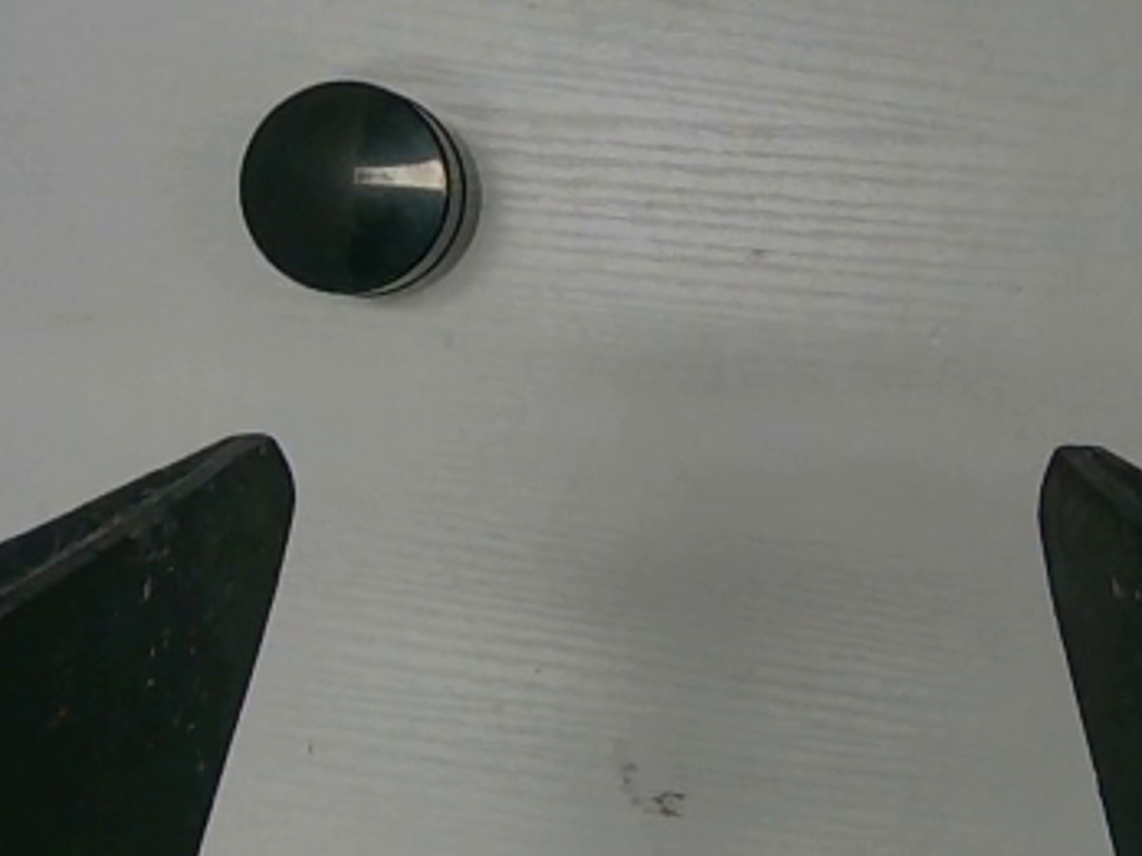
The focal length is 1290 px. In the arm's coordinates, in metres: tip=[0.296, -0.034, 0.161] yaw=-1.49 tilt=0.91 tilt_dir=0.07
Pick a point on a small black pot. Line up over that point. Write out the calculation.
Small black pot: pixel (356, 188)
Spot straight below the gripper: (682, 412)
Offset right in the image: about -0.067 m
Offset up in the image: about 0.048 m
Image right, in the arm's axes = (cos(yaw), sin(yaw)) = (cos(-1.49), sin(-1.49)) = (0.081, -0.997)
Image up, in the arm's axes = (-sin(yaw), cos(yaw)) = (0.997, 0.081)
Move = offset right * image right + offset up * image up = -0.067 * (0.081, -0.997) + 0.048 * (0.997, 0.081) = (0.042, 0.071) m
New position = tip + move = (0.296, -0.034) + (0.042, 0.071) = (0.338, 0.037) m
Distance to move = sqrt(0.042^2 + 0.071^2) = 0.082 m
Lined up already (within 0.02 m)? 0.082 >= 0.02, so no
